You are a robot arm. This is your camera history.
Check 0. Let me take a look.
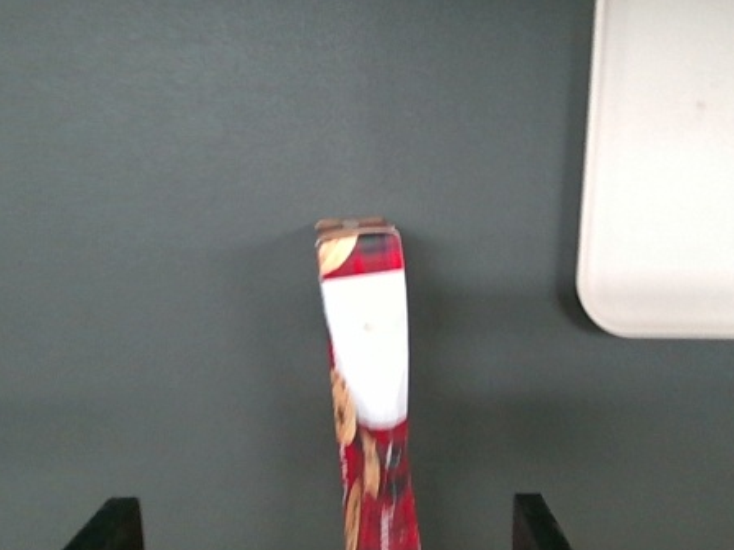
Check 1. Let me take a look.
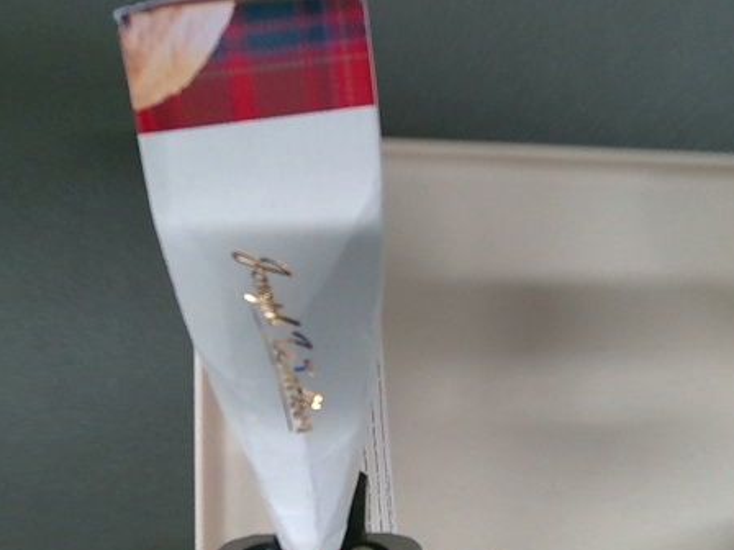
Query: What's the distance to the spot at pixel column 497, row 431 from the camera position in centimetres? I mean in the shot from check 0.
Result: approximately 40.1 cm
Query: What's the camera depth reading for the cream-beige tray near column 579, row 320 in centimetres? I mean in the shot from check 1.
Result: approximately 27.2 cm
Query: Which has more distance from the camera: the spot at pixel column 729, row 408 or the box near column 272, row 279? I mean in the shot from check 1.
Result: the spot at pixel column 729, row 408
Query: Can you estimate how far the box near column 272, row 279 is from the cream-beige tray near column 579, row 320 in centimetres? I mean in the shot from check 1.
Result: approximately 20.5 cm
